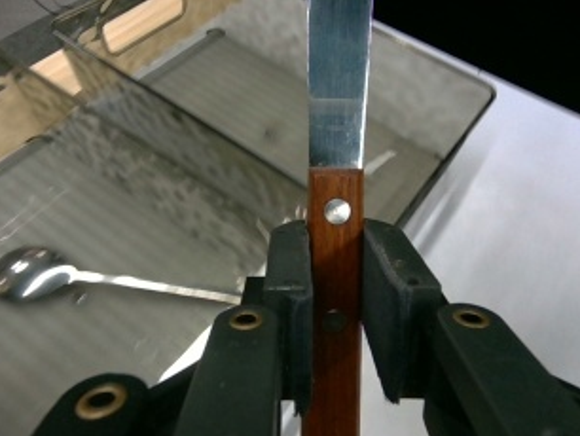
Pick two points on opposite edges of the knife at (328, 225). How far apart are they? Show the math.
True size ≈ 1.2 cm
Edges: (307, 225), (362, 226)
Size in pixels = √((362 − 307)² + (226 − 225)²) = 55 px
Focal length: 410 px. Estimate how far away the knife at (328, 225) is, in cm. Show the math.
Distance = focal length × true size ÷ size in pixels = 410 × 1.2 ÷ 55 = 8.9 cm
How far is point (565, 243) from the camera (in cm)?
30.7
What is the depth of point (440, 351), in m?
0.07
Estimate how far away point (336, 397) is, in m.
0.09
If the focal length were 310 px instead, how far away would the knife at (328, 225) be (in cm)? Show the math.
Distance = focal length × true size ÷ size in pixels = 310 × 1.2 ÷ 55 = 6.8 cm
